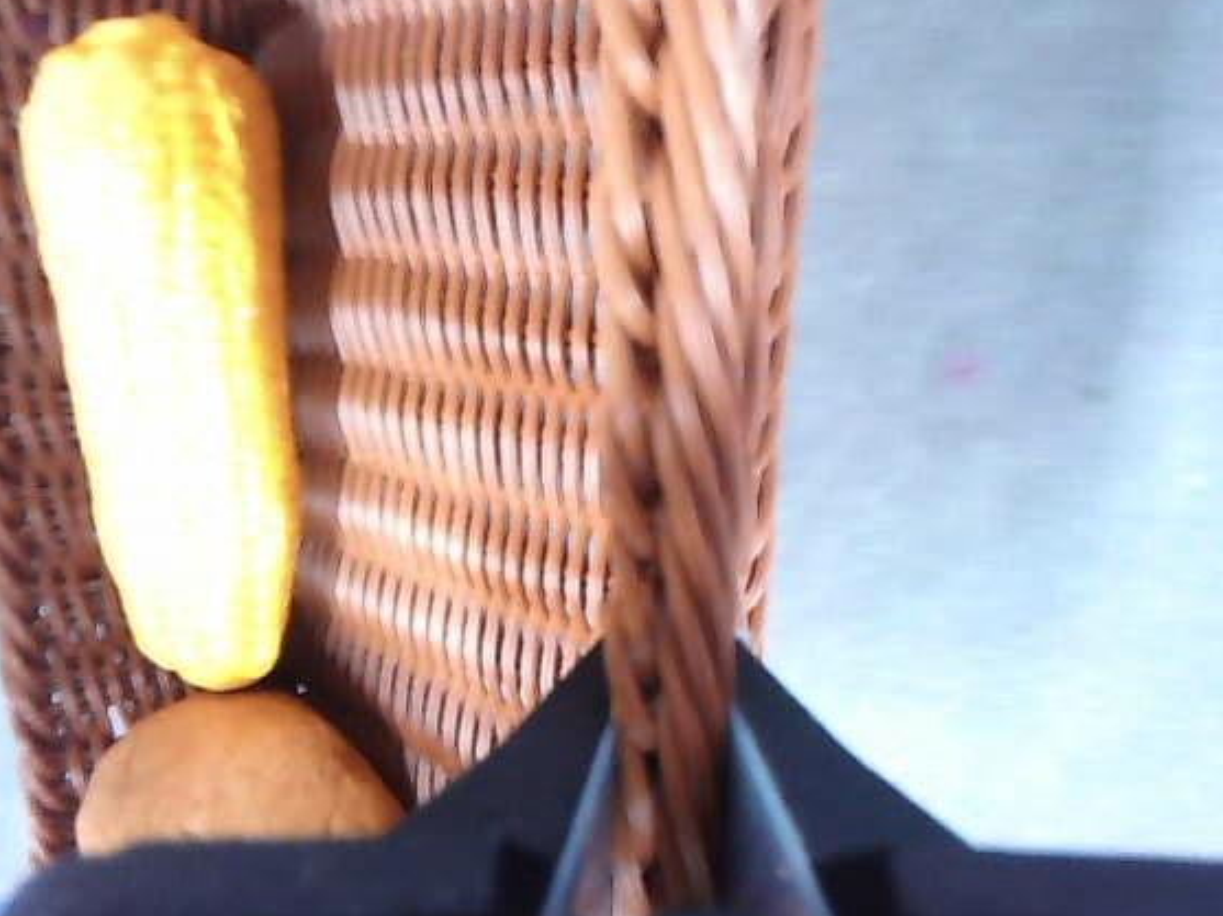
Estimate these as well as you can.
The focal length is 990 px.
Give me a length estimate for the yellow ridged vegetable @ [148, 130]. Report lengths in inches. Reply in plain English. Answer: The longest measurement of the yellow ridged vegetable @ [148, 130] is around 5.5 inches.
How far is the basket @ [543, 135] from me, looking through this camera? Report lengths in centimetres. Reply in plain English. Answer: The basket @ [543, 135] lies at roughly 17.2 centimetres from the camera.
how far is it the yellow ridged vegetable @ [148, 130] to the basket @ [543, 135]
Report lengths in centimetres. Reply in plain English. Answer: The distance separating the yellow ridged vegetable @ [148, 130] and the basket @ [543, 135] is roughly 7.8 centimetres.
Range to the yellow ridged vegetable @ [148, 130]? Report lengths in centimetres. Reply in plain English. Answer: The yellow ridged vegetable @ [148, 130] appears at a camera distance of 18.7 centimetres.
